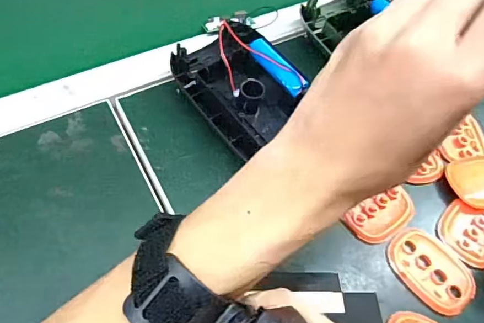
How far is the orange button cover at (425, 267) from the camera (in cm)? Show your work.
Opposite edges: (394, 236), (465, 308)
Actual size ≈ 7.7 cm
Size in pixels = sqrt((465 - 394)^2 + (308 - 236)^2) = 101 px
Focal length ≈ 440 px
Distance from the camera = focal length * actual size / size in pixels = 440 * 7.7 / 101 = 33.5 cm
